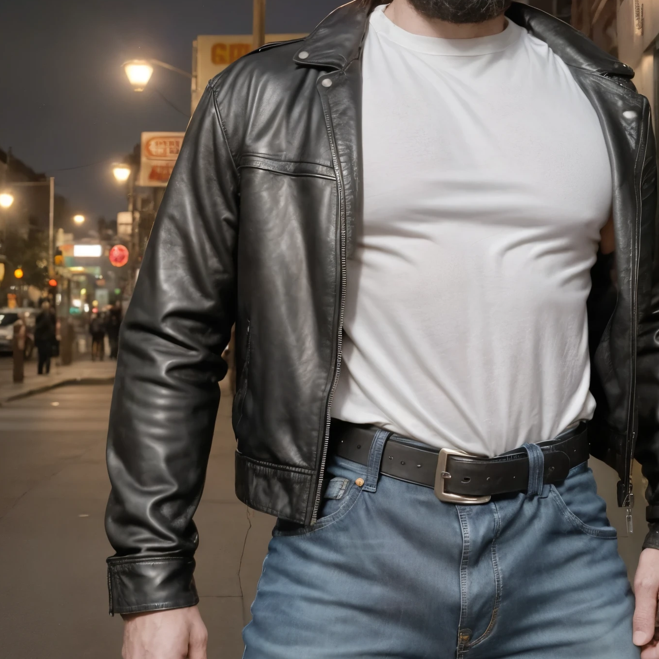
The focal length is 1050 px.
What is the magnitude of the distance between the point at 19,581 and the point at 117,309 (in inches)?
1033

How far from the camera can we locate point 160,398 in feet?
5.56

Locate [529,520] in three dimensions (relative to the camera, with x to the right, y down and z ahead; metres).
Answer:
(0.32, 0.30, 1.70)

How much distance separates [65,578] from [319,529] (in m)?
4.44

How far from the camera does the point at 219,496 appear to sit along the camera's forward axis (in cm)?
812

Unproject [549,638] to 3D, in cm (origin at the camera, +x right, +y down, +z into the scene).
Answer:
(35, 49, 169)

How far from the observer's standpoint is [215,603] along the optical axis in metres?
5.29

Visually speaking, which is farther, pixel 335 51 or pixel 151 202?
pixel 151 202

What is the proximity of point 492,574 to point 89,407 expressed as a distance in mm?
15286

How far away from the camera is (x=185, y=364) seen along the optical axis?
171 cm

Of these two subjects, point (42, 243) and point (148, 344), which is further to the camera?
point (42, 243)

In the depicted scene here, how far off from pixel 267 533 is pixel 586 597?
526 centimetres

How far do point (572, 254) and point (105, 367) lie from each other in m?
27.3

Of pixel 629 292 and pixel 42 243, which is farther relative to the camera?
pixel 42 243

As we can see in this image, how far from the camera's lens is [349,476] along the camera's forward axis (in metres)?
1.70

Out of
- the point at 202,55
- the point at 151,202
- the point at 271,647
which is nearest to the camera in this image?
the point at 271,647

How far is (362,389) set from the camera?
5.73ft

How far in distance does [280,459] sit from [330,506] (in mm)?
111

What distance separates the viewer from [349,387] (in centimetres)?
177

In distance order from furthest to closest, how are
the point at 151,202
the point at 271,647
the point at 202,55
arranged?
the point at 151,202, the point at 202,55, the point at 271,647

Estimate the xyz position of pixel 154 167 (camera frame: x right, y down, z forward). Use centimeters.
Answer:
(-394, -365, 2350)

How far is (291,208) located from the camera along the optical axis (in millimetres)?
1755

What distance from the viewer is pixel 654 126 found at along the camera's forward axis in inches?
213
